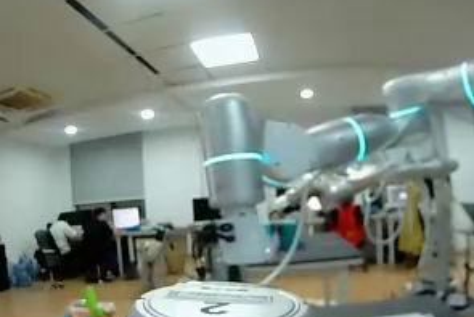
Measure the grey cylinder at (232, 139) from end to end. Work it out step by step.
Physical span ≈ 19.1 cm
Edge pixels: (229, 93), (238, 207)
Apparent span = √((238 − 229)² + (207 − 93)²) = 114 px
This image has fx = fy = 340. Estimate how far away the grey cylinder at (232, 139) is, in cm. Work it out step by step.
Distance from the camera = focal length × physical span ÷ apparent span = 340 × 19.1 ÷ 114 = 57.0 cm
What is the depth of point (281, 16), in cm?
267.6
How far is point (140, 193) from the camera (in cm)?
524.2
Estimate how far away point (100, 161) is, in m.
5.326
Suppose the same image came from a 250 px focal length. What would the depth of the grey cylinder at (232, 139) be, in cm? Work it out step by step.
Distance from the camera = focal length × physical span ÷ apparent span = 250 × 19.1 ÷ 114 = 41.9 cm
